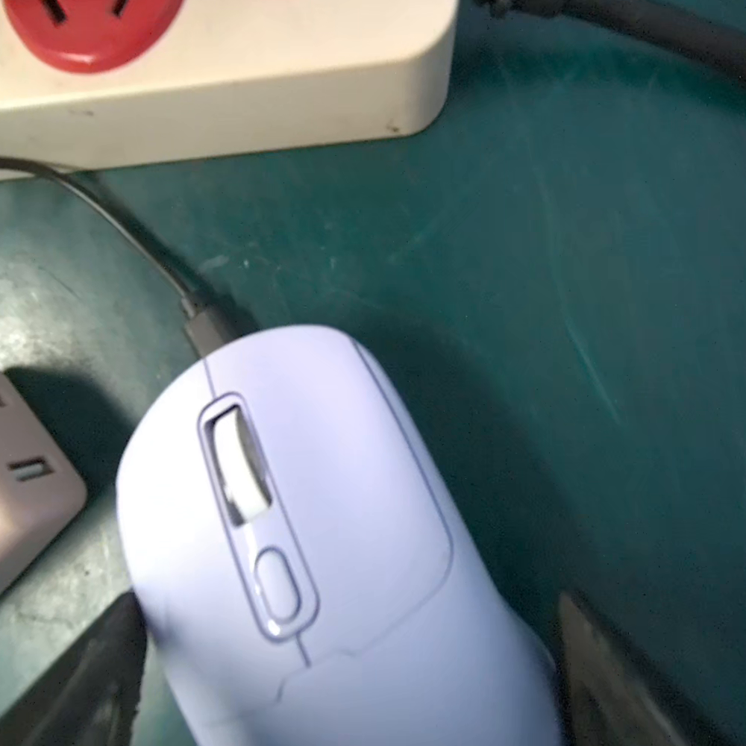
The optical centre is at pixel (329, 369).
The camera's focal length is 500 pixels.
What translation vector, in centimeters, points from the camera to the lilac mouse? Axes: x right, y down, z forward.
Answer:
-0.3, 2.9, 7.9
Taking the point where the gripper's fingers meet when closed as the origin, give the x, y, z location of the power strip in centimeters along the camera axes, x right, y down, z forward.
Answer:
-4.6, -9.5, 0.9
